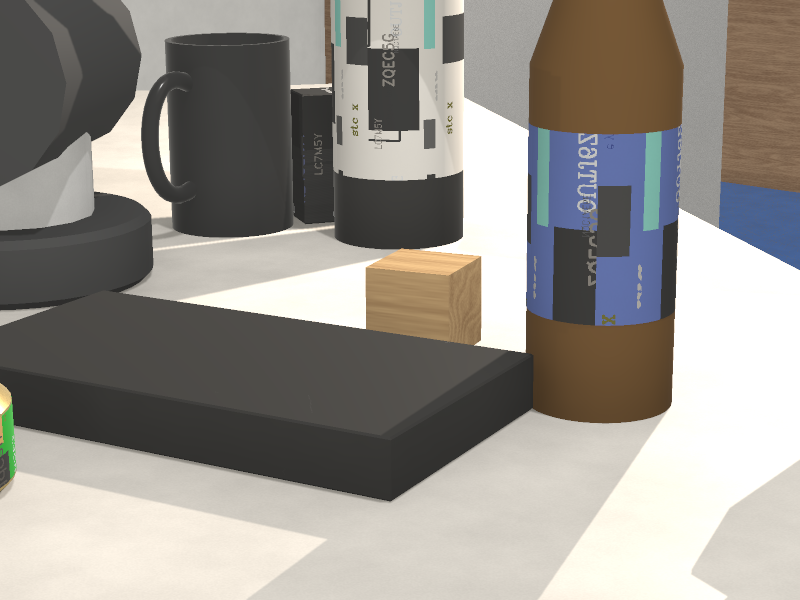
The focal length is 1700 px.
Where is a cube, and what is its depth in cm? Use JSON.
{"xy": [426, 295], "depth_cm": 74.7}
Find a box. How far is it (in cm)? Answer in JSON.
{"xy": [259, 390], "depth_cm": 63.6}
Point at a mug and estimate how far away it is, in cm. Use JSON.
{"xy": [224, 134], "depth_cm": 98.3}
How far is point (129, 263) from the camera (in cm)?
87.4
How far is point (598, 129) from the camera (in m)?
0.641
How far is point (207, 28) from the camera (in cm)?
538.1
